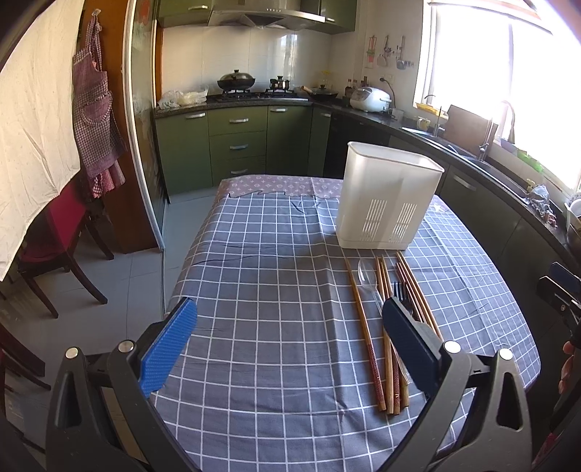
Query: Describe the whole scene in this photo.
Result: A table with a checked cloth stands in a kitchen, holding a white slotted container with chopsticks and plastic cutlery lying in front of it. Behind it are green cabinets, a dark countertop and a stove with a pan. Black gripper fingers with blue pads reach in from the bottom of the view.
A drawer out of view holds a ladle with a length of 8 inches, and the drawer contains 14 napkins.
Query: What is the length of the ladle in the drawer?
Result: The ladle is 8 inches long.
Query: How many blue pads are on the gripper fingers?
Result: Two
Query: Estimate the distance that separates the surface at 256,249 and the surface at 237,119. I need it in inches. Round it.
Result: 60 in.
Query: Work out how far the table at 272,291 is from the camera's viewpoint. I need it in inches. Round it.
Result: 11 in.
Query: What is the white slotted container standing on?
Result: The table with the checked cloth
